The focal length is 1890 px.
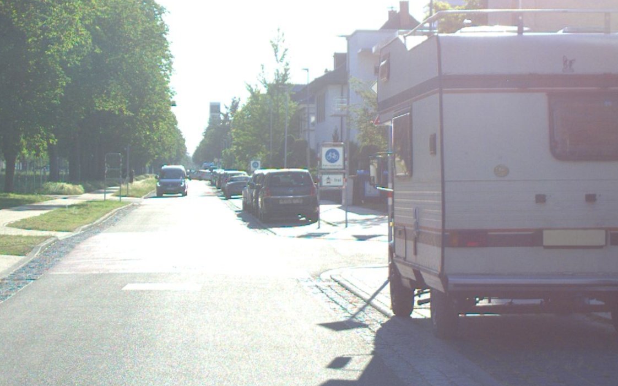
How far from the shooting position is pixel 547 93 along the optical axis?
15.3 m

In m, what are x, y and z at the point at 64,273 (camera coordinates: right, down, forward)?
(-3.62, 1.18, 27.87)

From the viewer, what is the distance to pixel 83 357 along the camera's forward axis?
15.1m

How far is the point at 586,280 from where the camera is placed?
15.3m

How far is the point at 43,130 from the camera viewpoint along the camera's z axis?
261 ft

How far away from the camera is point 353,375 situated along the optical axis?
14.2 m

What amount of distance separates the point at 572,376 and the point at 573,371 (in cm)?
35

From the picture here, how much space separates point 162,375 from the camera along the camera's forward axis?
1370cm

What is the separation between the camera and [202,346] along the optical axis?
16005 mm

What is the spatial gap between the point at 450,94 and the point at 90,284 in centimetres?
1054

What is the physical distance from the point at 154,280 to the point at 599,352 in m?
11.2

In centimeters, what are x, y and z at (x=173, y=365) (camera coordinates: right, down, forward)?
(-104, 132, 1448)

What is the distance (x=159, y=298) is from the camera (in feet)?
73.4

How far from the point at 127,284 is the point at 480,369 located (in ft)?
36.1

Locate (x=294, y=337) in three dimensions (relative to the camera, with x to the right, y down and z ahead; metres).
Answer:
(-0.13, 1.31, 17.16)

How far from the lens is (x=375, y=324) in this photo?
19259 millimetres
